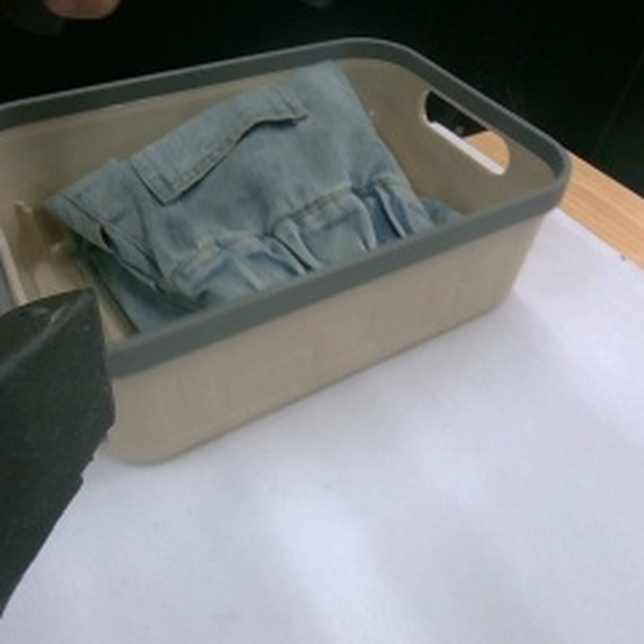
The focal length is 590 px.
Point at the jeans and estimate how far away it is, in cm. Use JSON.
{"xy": [264, 194], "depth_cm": 29.5}
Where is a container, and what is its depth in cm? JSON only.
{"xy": [205, 371], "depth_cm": 22.9}
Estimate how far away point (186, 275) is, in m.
0.262
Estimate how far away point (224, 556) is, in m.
0.238
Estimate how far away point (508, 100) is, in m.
1.427
